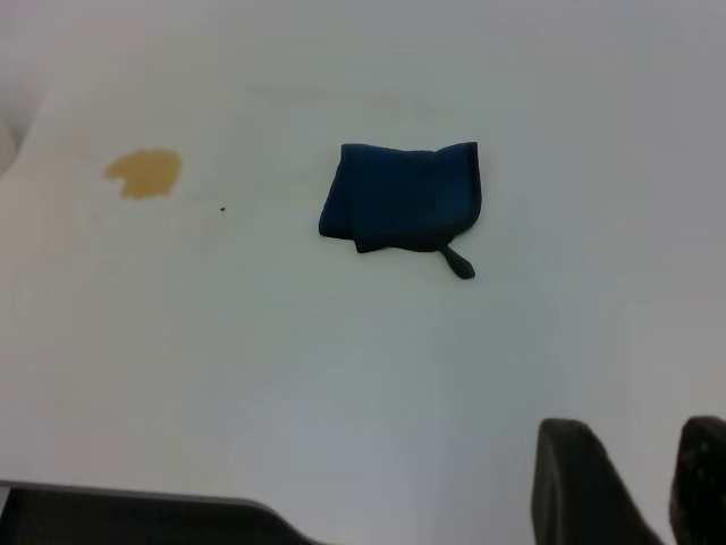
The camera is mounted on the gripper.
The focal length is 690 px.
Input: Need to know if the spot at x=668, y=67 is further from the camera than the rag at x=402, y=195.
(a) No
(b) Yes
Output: b
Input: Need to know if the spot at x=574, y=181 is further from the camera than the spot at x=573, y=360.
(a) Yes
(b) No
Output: a
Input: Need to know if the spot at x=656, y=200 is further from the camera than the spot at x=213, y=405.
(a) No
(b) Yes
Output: b
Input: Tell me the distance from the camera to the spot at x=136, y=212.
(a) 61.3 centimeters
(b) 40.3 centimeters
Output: a
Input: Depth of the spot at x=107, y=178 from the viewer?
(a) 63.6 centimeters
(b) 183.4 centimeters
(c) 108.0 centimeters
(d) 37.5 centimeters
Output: a
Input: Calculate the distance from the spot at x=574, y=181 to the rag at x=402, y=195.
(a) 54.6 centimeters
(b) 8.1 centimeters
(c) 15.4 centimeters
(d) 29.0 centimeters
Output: c
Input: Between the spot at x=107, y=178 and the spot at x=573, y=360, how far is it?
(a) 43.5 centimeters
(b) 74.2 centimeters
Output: a
